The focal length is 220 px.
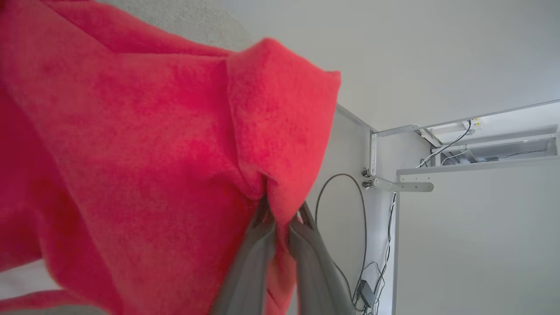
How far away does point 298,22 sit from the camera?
1.509 feet

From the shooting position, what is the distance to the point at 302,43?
517mm

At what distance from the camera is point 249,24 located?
47.3 centimetres

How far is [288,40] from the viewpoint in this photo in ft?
1.669
